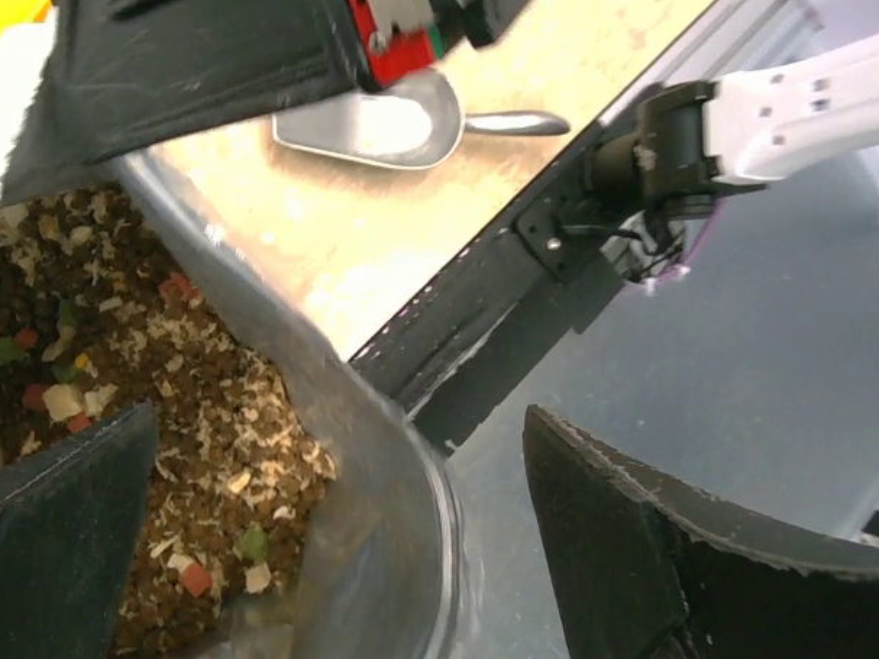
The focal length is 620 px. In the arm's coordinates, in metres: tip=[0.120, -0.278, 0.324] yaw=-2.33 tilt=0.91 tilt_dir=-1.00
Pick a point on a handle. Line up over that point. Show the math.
Handle: at (536, 123)
Spot straight below the gripper: (228, 362)
Offset right in the picture ≈ 0.227 m
Offset up in the picture ≈ 0.185 m
Picture right, in the arm's axes = (cos(yaw), sin(yaw)) = (cos(-2.33), sin(-2.33)) = (-0.688, -0.725)
Picture up, in the arm's axes = (-sin(yaw), cos(yaw)) = (0.725, -0.688)
Move = offset right × picture right + offset up × picture up = 0.227 × (-0.688, -0.725) + 0.185 × (0.725, -0.688) = (-0.022, -0.292) m
New position = tip + move = (0.120, -0.278) + (-0.022, -0.292) = (0.098, -0.570) m
Length of the move = √((-0.022)² + (-0.292)²) = 0.293 m
Lined up already (within 0.02 m)? 0.293 ≥ 0.02, so no
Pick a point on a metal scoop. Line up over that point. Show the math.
Metal scoop: at (396, 129)
Spot straight below the gripper: (228, 362)
Offset right in the picture ≈ 0.123 m
Offset up in the picture ≈ 0.179 m
Picture right, in the arm's axes = (cos(yaw), sin(yaw)) = (cos(-2.33), sin(-2.33)) = (-0.688, -0.725)
Picture up, in the arm's axes = (-sin(yaw), cos(yaw)) = (0.725, -0.688)
Move = offset right × picture right + offset up × picture up = 0.123 × (-0.688, -0.725) + 0.179 × (0.725, -0.688) = (0.045, -0.212) m
New position = tip + move = (0.120, -0.278) + (0.045, -0.212) = (0.165, -0.490) m
Length of the move = √(0.045² + (-0.212)²) = 0.217 m
Lined up already (within 0.02 m)? 0.217 ≥ 0.02, so no
